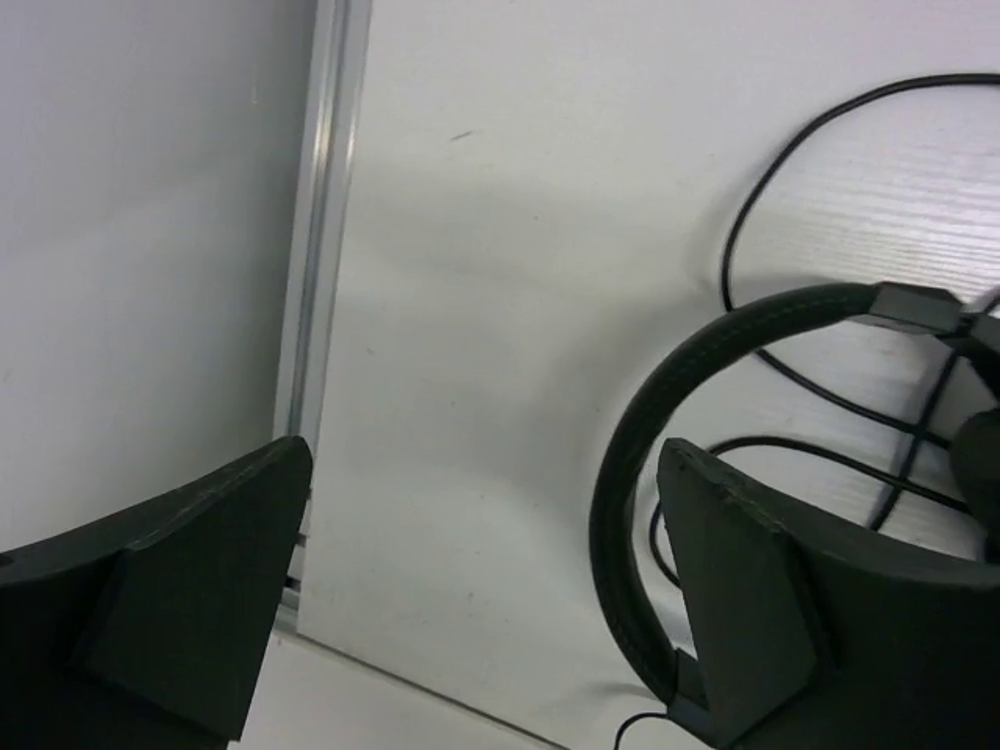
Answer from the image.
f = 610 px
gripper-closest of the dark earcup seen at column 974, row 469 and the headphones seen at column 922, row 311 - The headphones.
